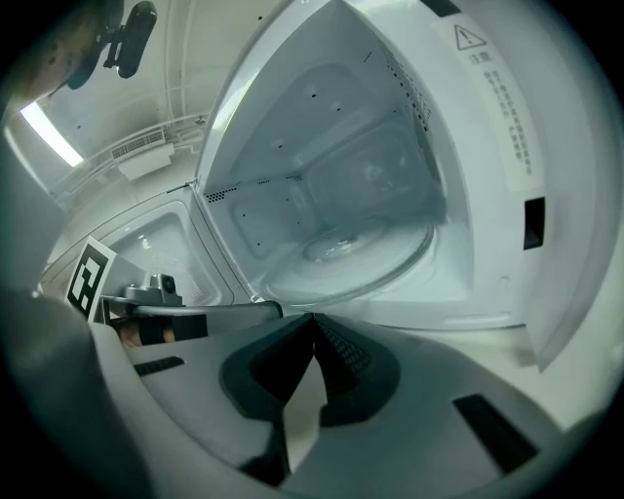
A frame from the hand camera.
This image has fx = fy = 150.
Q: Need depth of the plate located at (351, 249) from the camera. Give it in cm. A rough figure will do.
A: roughly 21 centimetres
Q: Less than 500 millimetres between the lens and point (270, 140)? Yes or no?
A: yes
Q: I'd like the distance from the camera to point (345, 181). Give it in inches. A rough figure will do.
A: roughly 13 inches
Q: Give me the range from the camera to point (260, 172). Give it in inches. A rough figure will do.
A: roughly 10 inches
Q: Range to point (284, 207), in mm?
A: roughly 350 millimetres
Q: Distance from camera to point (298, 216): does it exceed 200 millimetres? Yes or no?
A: yes
